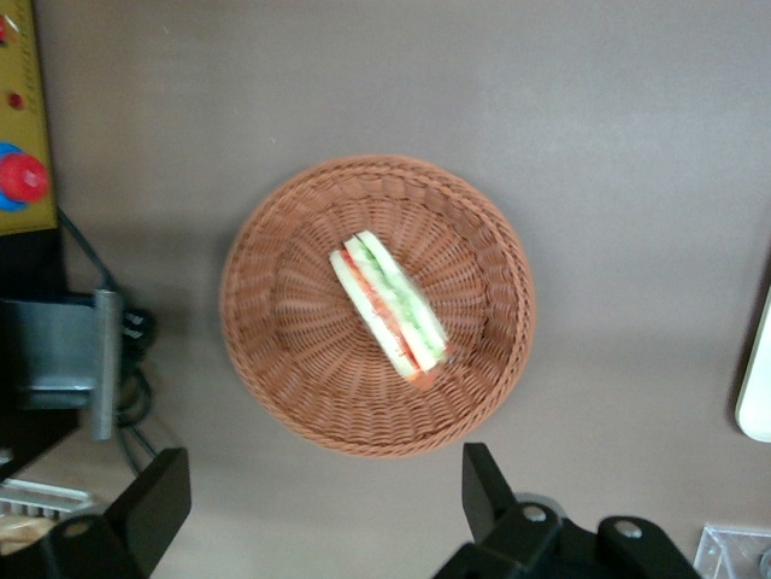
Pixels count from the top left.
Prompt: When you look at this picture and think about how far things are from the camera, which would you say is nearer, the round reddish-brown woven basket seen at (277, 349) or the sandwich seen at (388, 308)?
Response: sandwich

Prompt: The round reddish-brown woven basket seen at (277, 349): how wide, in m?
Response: 0.290

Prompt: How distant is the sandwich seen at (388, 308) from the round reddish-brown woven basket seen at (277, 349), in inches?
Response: 6.1

